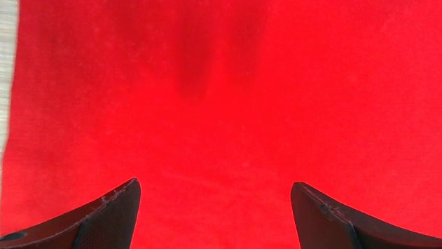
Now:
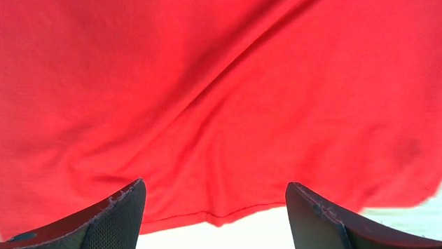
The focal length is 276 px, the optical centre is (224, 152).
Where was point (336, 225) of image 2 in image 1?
on the gripper
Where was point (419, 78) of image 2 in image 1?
out of view
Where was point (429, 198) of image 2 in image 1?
out of view
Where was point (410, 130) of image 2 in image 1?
out of view
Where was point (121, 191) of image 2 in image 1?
on the gripper
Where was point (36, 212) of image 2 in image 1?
hidden
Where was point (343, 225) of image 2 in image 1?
on the gripper
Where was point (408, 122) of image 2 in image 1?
out of view
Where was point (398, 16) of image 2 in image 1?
out of view
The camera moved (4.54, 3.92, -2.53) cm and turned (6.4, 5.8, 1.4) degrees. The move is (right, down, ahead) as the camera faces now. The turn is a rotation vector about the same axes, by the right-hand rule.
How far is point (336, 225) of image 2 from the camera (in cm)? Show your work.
Same point in image 1: it moves with the camera, so can't triangulate
Depth ≈ 8.7 cm
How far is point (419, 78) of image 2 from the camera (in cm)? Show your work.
Same point in image 1: out of view, so can't triangulate
Depth ≈ 31.5 cm
